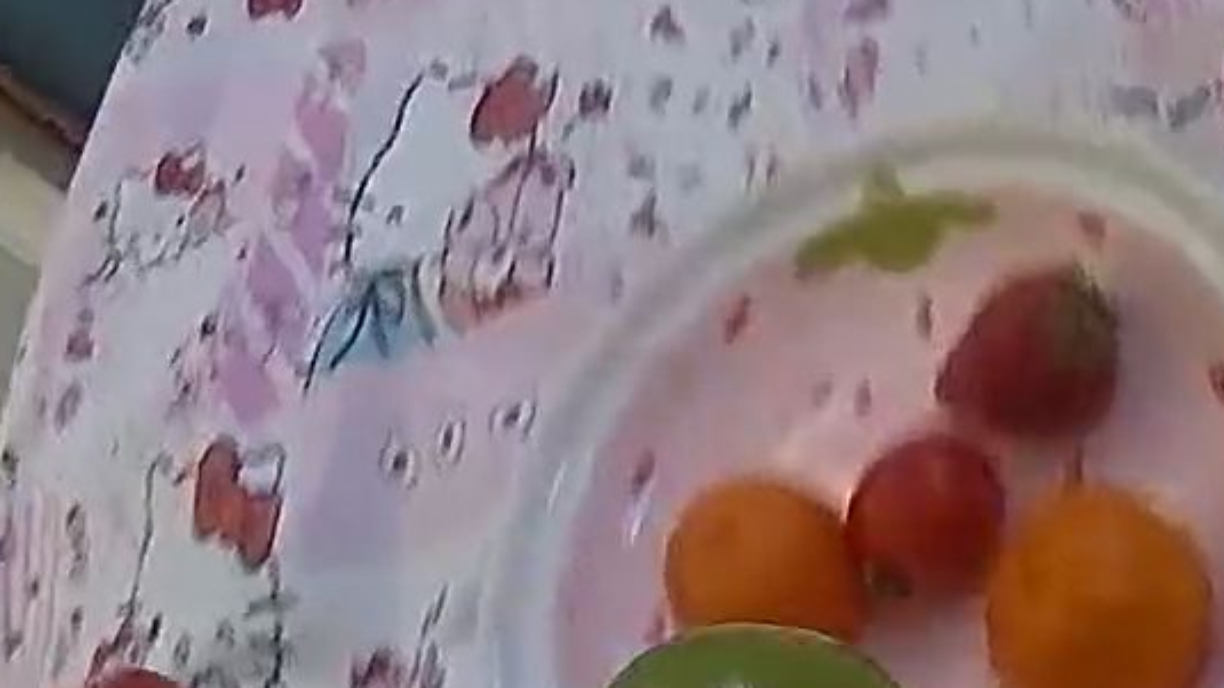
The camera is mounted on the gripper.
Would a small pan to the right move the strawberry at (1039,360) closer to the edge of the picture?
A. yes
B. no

B.

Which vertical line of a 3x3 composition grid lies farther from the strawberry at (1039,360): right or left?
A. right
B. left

B.

